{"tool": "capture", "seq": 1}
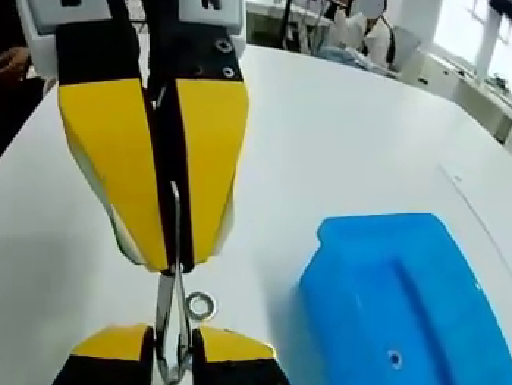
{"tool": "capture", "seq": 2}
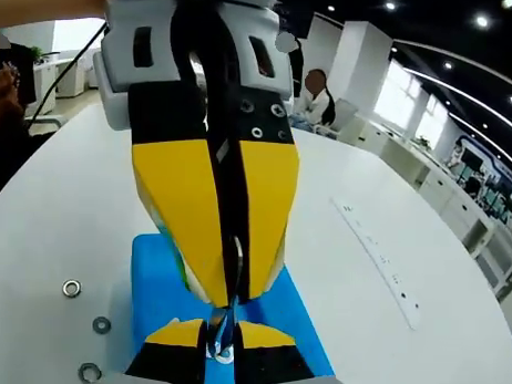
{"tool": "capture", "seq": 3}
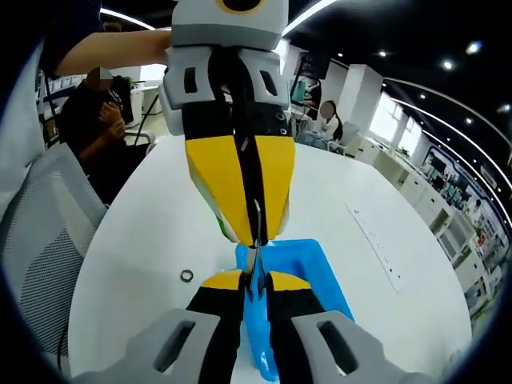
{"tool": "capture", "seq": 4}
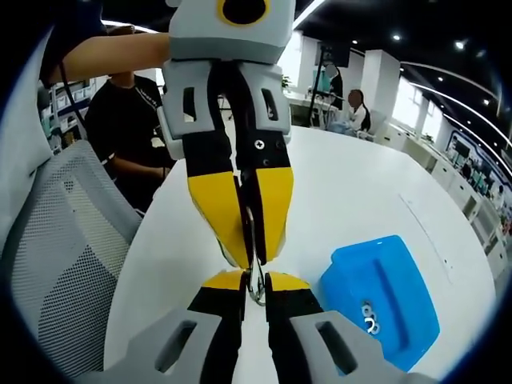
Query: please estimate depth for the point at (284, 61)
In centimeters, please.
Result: 297.0 centimetres
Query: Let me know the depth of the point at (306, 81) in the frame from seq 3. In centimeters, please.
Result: 149.3 centimetres
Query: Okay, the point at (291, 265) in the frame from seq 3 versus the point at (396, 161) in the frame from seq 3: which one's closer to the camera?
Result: the point at (291, 265) in the frame from seq 3
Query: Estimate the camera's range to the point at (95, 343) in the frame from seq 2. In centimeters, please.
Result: 11.9 centimetres
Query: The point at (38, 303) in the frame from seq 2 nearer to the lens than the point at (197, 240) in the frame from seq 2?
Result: no
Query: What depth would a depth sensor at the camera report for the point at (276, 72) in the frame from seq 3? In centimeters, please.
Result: 9.2 centimetres
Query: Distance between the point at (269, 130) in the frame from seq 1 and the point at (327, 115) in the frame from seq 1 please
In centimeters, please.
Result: 13.4 centimetres
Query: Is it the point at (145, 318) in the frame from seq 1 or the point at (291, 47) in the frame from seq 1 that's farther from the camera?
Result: the point at (291, 47) in the frame from seq 1
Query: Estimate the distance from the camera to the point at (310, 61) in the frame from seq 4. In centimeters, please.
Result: 289.6 centimetres
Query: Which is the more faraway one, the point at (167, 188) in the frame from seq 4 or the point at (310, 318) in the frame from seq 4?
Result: the point at (167, 188) in the frame from seq 4
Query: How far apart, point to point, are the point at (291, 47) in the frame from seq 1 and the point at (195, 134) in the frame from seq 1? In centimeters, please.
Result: 237.6 centimetres
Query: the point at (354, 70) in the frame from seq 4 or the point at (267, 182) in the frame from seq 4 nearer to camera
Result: the point at (267, 182) in the frame from seq 4
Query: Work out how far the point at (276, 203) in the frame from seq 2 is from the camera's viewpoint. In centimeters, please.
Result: 6.9 centimetres
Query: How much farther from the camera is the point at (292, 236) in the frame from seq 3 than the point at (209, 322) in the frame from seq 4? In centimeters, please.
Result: 25.5 centimetres
